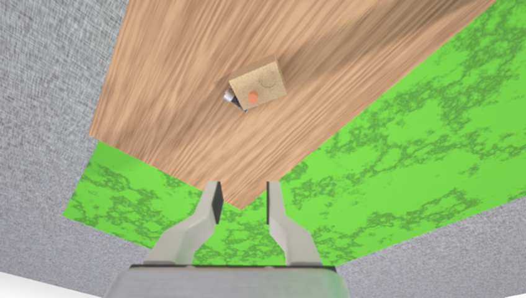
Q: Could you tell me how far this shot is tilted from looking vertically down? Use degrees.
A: 37
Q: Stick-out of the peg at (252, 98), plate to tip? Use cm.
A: 1.5
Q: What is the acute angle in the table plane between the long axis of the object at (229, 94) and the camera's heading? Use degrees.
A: 51
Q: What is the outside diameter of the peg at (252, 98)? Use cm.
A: 1.6
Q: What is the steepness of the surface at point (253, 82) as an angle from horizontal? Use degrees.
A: 0
